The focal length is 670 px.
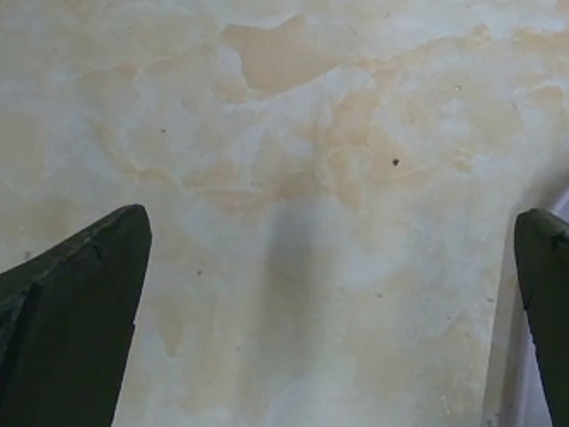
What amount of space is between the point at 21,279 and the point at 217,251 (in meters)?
0.128

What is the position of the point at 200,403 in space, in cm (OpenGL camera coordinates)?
(-2.7, -6.2, -22.9)

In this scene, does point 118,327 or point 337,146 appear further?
point 337,146

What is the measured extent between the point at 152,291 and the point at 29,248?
4.3 centimetres

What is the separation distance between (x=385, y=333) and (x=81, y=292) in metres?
0.141

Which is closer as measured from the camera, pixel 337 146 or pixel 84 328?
pixel 84 328

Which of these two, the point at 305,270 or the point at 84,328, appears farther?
the point at 305,270

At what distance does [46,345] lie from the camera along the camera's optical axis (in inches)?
4.06

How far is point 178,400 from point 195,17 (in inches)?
5.21

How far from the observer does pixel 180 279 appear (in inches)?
9.13

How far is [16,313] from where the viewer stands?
3.71 inches

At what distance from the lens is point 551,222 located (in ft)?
0.427

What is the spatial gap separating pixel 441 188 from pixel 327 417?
8.9cm

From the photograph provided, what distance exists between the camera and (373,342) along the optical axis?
235mm

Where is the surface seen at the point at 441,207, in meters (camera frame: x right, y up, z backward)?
(0.057, 0.002, -0.240)

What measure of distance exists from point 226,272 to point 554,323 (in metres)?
0.130

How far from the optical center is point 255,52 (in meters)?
0.240

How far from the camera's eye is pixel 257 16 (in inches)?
9.49

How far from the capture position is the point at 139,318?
0.230 metres

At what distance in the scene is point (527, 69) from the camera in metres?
0.247

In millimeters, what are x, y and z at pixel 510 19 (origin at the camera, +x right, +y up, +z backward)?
(88, 75, -248)
